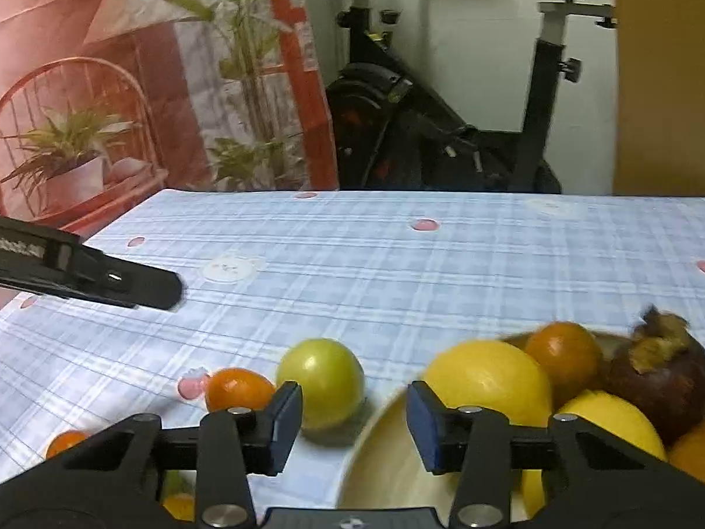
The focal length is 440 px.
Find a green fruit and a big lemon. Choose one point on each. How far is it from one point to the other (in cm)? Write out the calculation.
Green fruit: pixel (323, 383), depth ≈ 20.2 cm
Big lemon: pixel (489, 383), depth ≈ 16.6 cm
Gap across the image ≈ 6.9 cm
Depth gap = 20.2 - 16.6 = 3.6 cm
Total distance = sqrt(gap across the image^2 + depth gap^2) = sqrt(6.9^2 + 3.6^2) = 7.8 cm
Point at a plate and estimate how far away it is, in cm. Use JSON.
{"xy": [384, 470], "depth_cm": 18.1}
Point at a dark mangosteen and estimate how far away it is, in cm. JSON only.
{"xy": [658, 371], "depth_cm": 14.9}
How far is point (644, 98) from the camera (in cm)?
42.2
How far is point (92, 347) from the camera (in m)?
0.321
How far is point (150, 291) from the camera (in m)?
0.160
